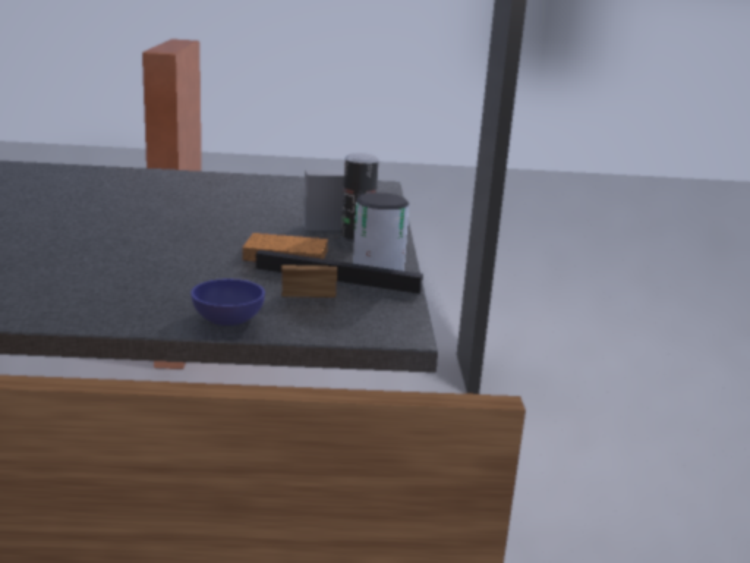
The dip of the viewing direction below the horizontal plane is 21°.
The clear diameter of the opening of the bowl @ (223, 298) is 0.083 metres.
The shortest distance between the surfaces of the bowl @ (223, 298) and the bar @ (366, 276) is 0.127 metres.
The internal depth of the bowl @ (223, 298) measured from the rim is 0.029 metres.
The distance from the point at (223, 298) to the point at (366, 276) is 0.206 metres.
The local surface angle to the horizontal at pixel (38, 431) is 90°.
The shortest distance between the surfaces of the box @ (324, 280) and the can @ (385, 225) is 0.072 metres.
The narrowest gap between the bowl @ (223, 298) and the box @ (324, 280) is 0.051 metres.
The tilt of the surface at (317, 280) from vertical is 0°.
